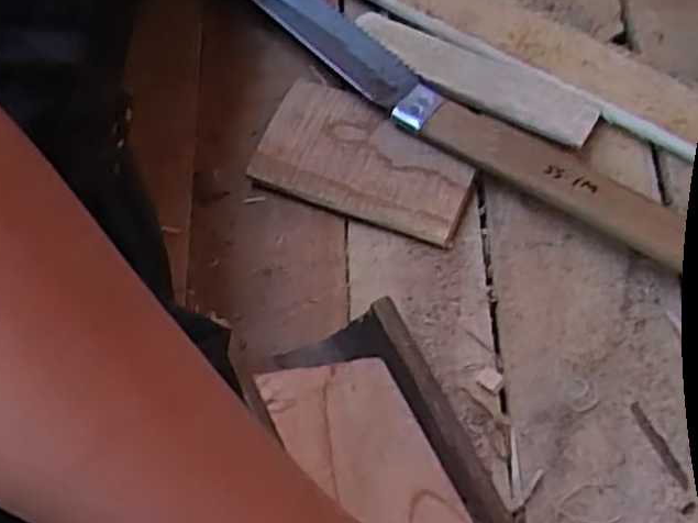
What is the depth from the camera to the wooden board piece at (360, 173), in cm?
42.2
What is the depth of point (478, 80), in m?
0.43
